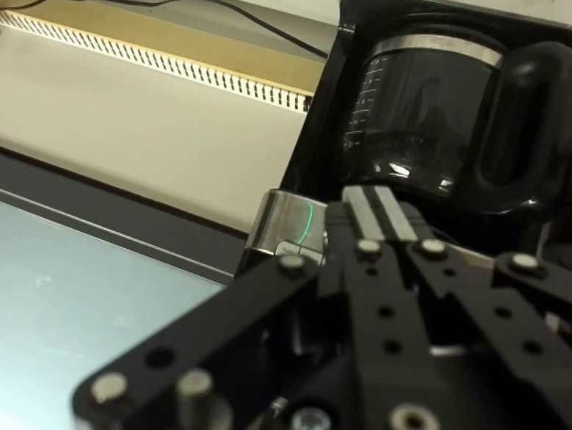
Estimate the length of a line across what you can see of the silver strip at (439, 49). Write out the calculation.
Actual span ≈ 9.8 cm
Endpoints: (375, 45), (501, 53)
Span in pixels = √((501 - 375)² + (53 - 45)²) = 126 px
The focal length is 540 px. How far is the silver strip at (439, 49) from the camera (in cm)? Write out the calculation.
Depth = focal length × actual span / span in pixels = 540 × 9.8 / 126 = 42.0 cm
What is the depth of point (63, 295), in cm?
88.7
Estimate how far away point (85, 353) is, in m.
0.863
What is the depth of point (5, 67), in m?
0.934
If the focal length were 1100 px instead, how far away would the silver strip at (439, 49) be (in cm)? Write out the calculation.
Depth = focal length × actual span / span in pixels = 1100 × 9.8 / 126 = 85.6 cm
